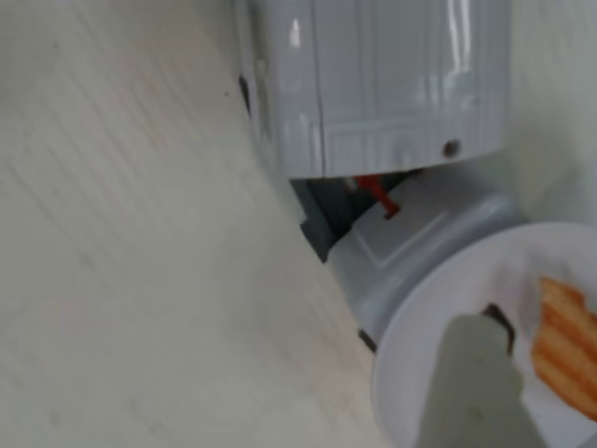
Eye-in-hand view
What distance separates the spot at <312, 273> from the camera? No need to be exact.
approx. 13 centimetres
Calculate the distance from the spot at <213, 301> to the spot at <215, 371>. No need to be exact.
approx. 3 centimetres
Depth estimate for the spot at <52, 277>, please. No need to be exact.
approx. 11 centimetres
